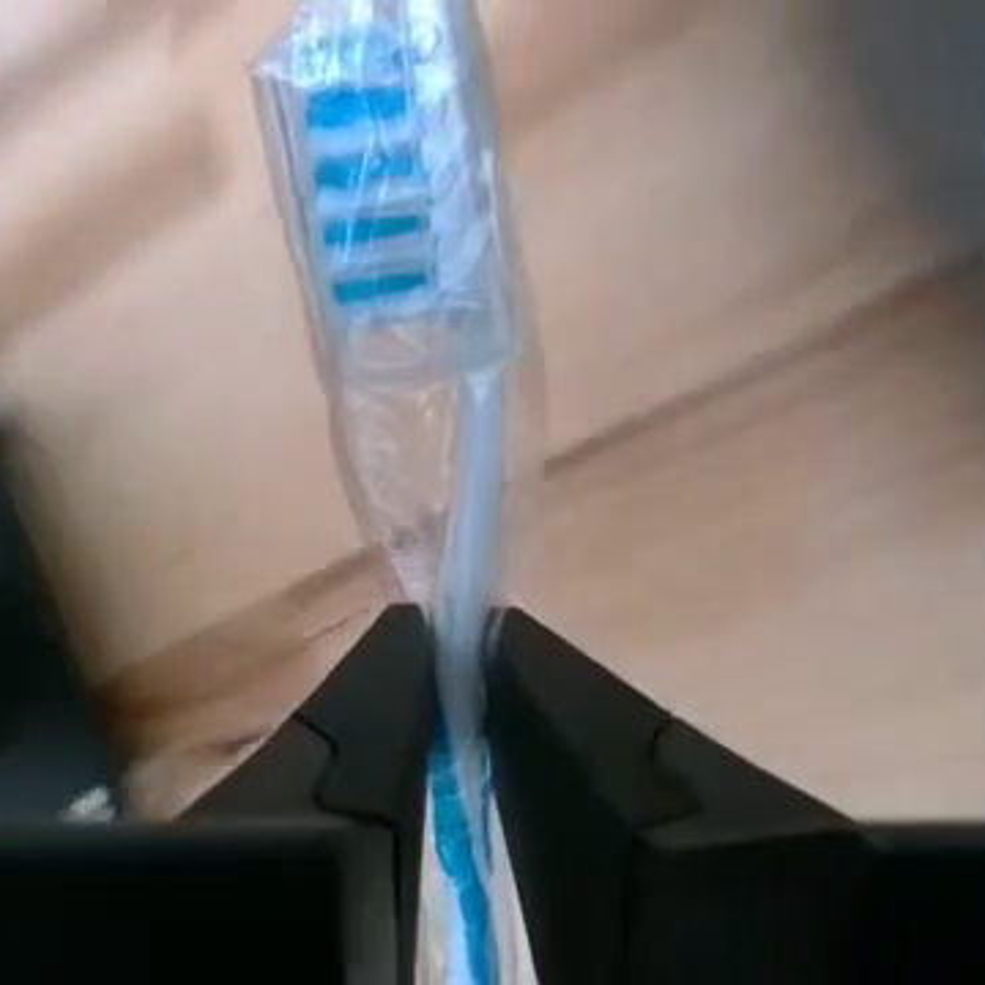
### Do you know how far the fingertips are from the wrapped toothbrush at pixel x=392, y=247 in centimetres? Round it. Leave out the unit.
5

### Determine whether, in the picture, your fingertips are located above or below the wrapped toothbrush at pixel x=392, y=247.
below

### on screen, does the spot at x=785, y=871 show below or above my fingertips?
below

